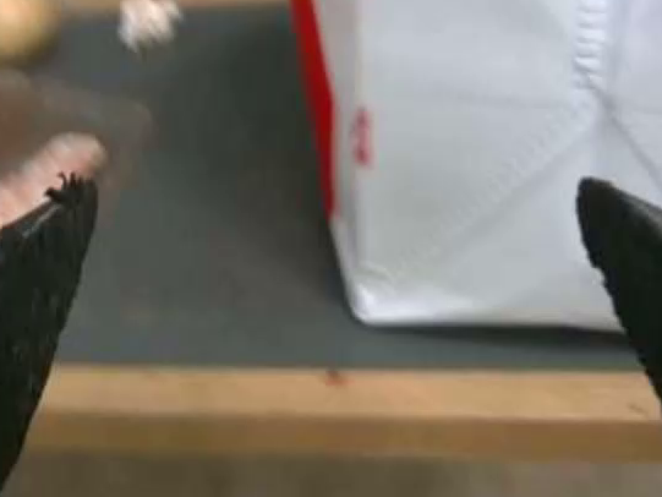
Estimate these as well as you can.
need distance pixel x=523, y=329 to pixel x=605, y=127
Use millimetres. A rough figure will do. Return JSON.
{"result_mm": 89}

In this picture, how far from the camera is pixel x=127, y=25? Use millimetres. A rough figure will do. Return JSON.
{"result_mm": 541}

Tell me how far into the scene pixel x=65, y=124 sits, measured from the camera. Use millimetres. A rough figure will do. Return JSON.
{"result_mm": 464}

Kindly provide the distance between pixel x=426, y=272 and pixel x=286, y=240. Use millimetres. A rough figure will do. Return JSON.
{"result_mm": 101}

